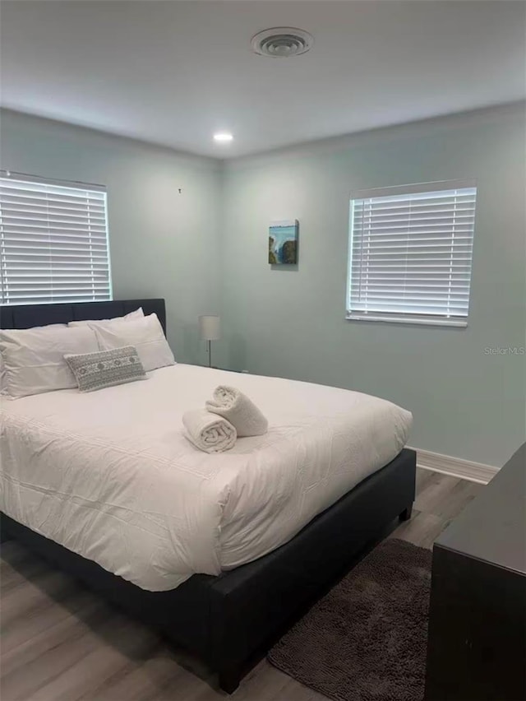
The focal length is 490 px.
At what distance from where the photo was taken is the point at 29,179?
3.43 metres

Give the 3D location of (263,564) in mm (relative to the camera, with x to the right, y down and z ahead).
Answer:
(2, 800, 1824)

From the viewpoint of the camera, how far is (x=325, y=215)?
4.19 metres

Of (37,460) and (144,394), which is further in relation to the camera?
(144,394)

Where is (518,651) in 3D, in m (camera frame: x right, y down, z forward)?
(0.60, 0.71, 1.15)

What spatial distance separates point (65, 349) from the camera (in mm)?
3119

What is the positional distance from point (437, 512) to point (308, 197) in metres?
2.73

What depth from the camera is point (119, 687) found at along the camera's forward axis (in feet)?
5.92

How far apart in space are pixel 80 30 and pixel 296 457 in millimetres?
2100

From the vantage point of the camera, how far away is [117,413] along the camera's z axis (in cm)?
253

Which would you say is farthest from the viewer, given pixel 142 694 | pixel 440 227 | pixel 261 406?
pixel 440 227

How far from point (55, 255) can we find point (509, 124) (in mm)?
3306

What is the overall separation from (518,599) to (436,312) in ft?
9.22

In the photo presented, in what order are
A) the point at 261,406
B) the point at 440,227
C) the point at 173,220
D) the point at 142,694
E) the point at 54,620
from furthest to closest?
the point at 173,220 → the point at 440,227 → the point at 261,406 → the point at 54,620 → the point at 142,694

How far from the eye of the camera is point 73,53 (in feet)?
7.84

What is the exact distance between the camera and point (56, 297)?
145 inches

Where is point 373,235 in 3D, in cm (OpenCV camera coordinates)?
(90, -93, 398)

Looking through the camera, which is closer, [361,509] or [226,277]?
[361,509]

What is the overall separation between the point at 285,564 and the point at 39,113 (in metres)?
3.26

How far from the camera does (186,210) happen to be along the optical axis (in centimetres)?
457

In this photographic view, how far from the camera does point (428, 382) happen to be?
377 cm

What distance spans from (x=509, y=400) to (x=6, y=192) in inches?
148

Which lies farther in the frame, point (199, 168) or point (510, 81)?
point (199, 168)
